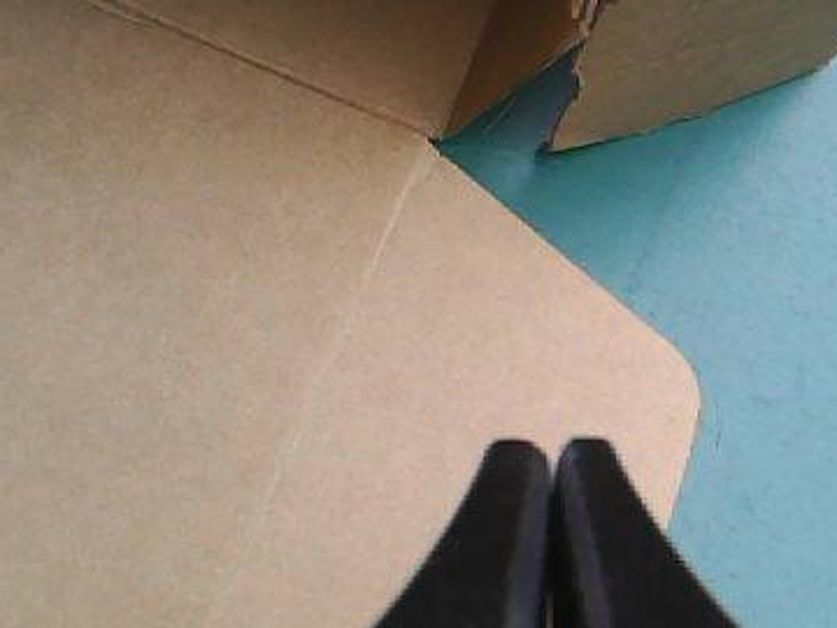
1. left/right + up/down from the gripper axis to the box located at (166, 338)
left: 0.092m and down: 0.054m
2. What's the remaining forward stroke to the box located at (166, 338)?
0.151m
